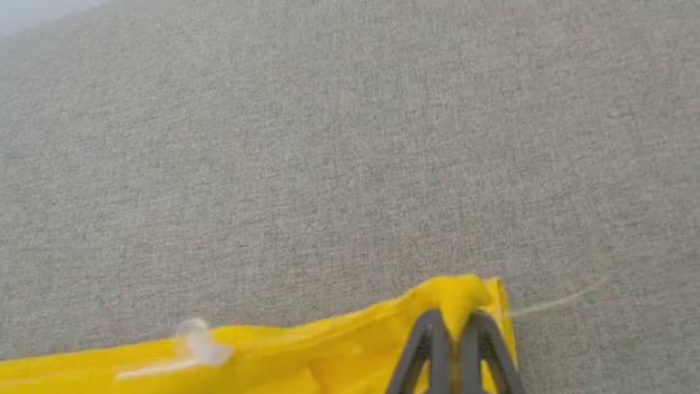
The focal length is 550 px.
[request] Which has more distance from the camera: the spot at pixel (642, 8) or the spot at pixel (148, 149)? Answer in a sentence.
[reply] It's the spot at pixel (148, 149).
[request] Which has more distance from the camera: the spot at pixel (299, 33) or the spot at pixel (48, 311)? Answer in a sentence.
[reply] It's the spot at pixel (299, 33).
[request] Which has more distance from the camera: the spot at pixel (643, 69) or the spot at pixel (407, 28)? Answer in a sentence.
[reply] It's the spot at pixel (407, 28).
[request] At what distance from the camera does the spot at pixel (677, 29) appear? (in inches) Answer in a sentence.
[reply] The camera is 8.5 in from the spot at pixel (677, 29).
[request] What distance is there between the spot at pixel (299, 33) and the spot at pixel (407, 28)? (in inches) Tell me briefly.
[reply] Looks like 2.3 in.
